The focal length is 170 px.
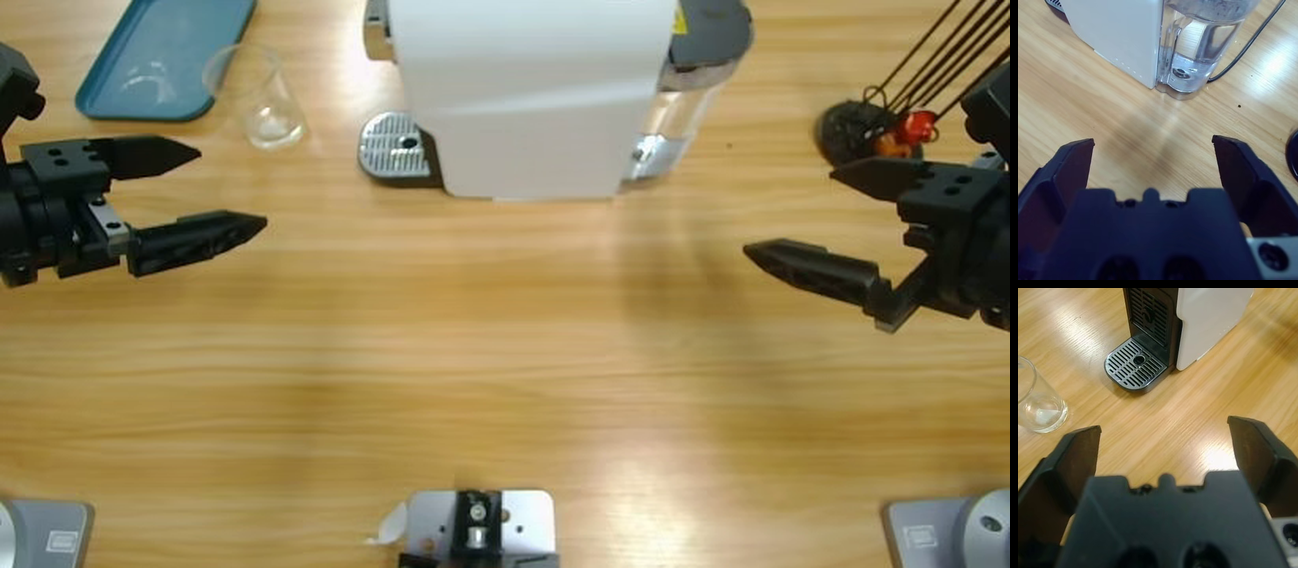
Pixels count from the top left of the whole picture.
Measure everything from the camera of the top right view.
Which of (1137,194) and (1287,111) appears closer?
(1137,194)

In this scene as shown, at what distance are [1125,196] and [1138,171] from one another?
0.04 metres

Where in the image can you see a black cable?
(1250, 40)

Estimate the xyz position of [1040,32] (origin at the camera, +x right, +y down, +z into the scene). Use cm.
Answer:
(-21.1, -19.3, 30.7)

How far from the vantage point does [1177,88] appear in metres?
0.27

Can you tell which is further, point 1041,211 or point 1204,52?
point 1204,52

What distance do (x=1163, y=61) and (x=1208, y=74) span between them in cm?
6.6

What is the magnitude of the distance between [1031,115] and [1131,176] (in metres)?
0.19

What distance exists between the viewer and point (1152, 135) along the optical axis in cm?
27.1

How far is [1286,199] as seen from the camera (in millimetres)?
65

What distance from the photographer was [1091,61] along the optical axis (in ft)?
0.98

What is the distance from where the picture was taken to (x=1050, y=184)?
0.222 ft

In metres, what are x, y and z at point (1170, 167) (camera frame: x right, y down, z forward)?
(0.019, 0.042, 0.260)

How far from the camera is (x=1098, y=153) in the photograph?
25.8 centimetres

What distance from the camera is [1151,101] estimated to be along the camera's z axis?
0.939 feet

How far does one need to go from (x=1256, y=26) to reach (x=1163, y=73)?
23.1 cm

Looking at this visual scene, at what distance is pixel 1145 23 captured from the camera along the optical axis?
180 mm

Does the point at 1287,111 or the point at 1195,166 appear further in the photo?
the point at 1287,111
